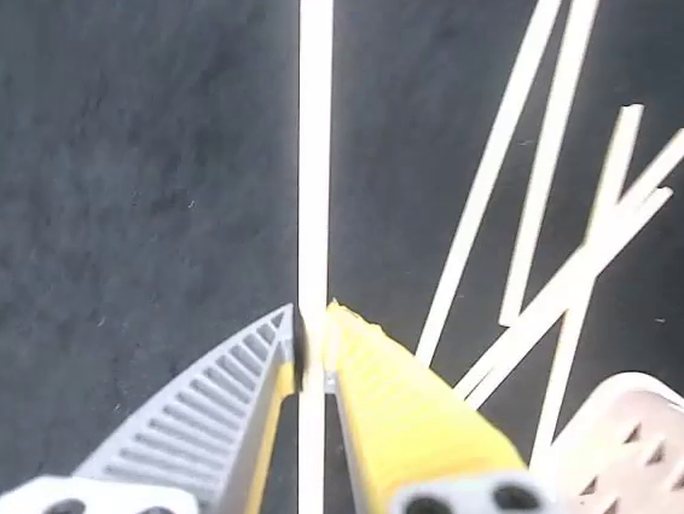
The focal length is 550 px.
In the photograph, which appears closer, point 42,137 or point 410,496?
point 410,496

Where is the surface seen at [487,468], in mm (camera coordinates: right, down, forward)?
(22, 32, 84)

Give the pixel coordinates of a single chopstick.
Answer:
(314, 136)

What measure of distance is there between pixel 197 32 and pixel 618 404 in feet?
0.771

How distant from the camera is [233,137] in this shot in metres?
0.222

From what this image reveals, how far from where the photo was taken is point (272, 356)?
115mm

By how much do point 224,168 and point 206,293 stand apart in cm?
5.3

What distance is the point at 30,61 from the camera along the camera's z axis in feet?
0.702

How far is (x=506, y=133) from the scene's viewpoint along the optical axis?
22.5 cm

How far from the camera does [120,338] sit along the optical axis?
235 mm

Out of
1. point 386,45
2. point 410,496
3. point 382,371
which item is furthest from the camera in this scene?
point 386,45

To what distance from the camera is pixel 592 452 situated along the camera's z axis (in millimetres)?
243

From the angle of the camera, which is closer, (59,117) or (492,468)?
(492,468)

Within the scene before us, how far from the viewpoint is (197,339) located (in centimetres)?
23.5

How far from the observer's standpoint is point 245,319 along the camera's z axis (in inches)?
9.23

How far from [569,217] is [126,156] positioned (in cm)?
18.5

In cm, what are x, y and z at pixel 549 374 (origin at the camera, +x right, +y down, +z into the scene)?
(9.0, 5.1, 24.3)

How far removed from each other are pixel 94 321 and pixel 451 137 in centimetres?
16.8
